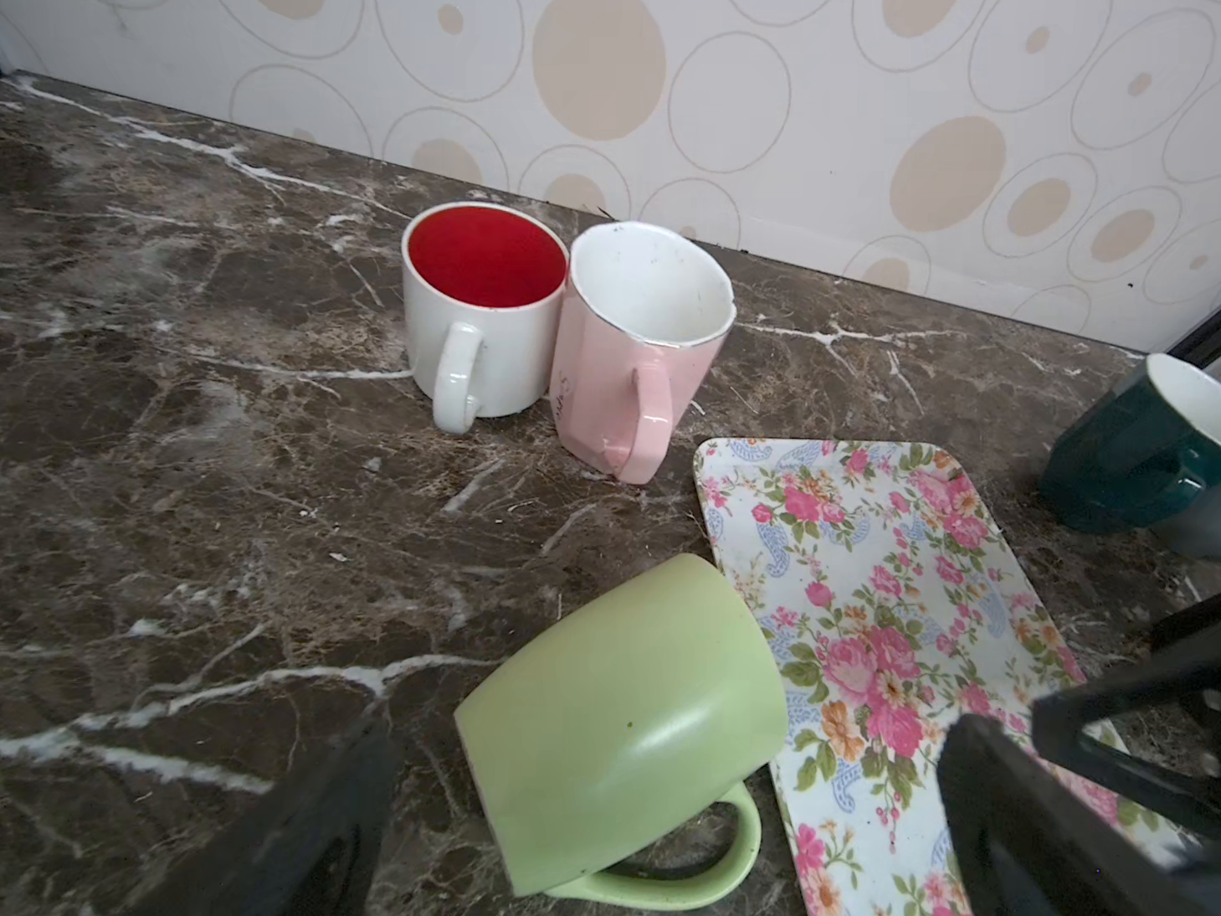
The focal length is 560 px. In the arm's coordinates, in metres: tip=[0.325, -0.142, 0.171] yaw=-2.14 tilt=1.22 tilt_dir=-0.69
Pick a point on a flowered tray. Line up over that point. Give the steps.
Flowered tray: pixel (862, 552)
Spot straight below the gripper: (559, 843)
Gap right in the picture ≈ 0.179 m
Gap up in the picture ≈ 0.154 m
Picture right, in the arm's axes = (cos(yaw), sin(yaw)) = (cos(-2.14), sin(-2.14)) = (-0.539, -0.842)
Picture up, in the arm's axes = (-sin(yaw), cos(yaw)) = (0.842, -0.539)
Move = gap right × picture right + gap up × picture up = 0.179 × (-0.539, -0.842) + 0.154 × (0.842, -0.539) = (0.033, -0.234) m
New position = tip + move = (0.325, -0.142) + (0.033, -0.234) = (0.358, -0.376) m
Distance to move = √(0.033² + (-0.234)²) = 0.236 m
Lined up before the move (within 0.02 m)? 0.236 ≥ 0.02, so no
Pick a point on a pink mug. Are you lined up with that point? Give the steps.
Pink mug: pixel (649, 304)
Spot straight below the gripper: (559, 843)
Gap right in the picture ≈ 0.018 m
Gap up in the picture ≈ 0.229 m
Picture right, in the arm's axes = (cos(yaw), sin(yaw)) = (cos(-2.14), sin(-2.14)) = (-0.539, -0.842)
Picture up, in the arm's axes = (-sin(yaw), cos(yaw)) = (0.842, -0.539)
Move = gap right × picture right + gap up × picture up = 0.018 × (-0.539, -0.842) + 0.229 × (0.842, -0.539) = (0.183, -0.139) m
New position = tip + move = (0.325, -0.142) + (0.183, -0.139) = (0.508, -0.281) m
Distance to move = √(0.183² + (-0.139)²) = 0.230 m
Lined up (within 0.02 m)? 0.230 ≥ 0.02, so no
